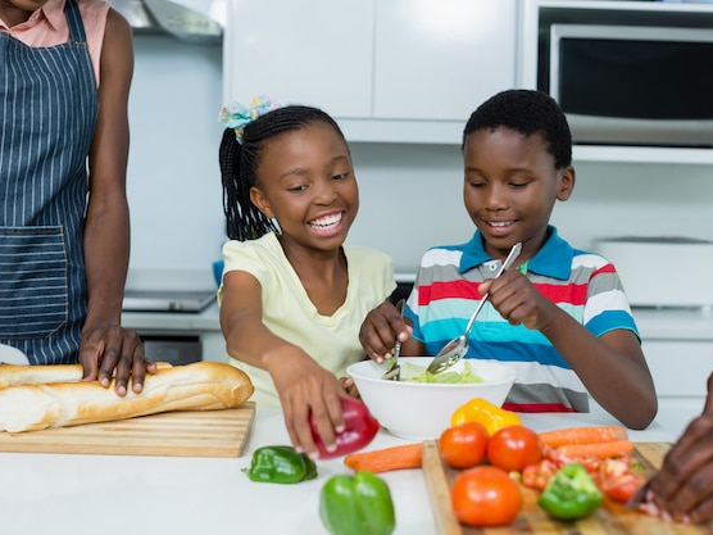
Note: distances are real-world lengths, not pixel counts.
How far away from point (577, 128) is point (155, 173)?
1.34 metres

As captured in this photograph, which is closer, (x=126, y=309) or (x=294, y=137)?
(x=294, y=137)

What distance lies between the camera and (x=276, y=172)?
1.50 meters

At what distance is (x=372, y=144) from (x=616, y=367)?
5.78 ft

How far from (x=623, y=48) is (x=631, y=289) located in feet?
2.25

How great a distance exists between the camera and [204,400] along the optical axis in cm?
122

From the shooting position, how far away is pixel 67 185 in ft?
4.98

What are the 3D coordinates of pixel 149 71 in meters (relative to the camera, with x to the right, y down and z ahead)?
(-0.67, -0.64, 2.87)

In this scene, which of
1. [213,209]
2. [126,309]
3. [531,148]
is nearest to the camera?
[531,148]

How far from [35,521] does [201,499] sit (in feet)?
0.54

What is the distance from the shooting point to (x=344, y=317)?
1.53m

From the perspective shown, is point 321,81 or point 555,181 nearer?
point 555,181

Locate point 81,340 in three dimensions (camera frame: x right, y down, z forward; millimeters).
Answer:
(-452, 120, 1453)

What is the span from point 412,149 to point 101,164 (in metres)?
1.49

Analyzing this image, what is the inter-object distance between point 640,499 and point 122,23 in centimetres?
124

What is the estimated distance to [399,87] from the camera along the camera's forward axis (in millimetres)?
2571

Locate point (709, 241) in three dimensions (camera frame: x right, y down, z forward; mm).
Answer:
(1065, -77, 2695)

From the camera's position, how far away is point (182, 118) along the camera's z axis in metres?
2.89

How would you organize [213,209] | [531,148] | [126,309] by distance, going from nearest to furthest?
[531,148]
[126,309]
[213,209]

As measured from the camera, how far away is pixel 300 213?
1.47m

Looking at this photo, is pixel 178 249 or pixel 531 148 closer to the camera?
pixel 531 148

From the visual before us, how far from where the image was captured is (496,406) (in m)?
1.10

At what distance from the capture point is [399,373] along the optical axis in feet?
3.92
